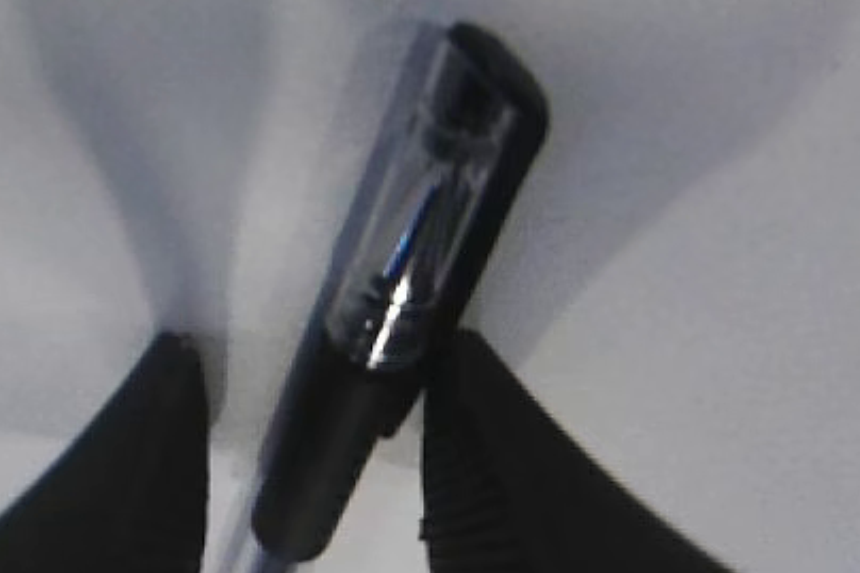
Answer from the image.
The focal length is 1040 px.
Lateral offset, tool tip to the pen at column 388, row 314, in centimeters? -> 0.8 cm to the right
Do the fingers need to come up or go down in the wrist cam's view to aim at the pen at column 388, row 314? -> up
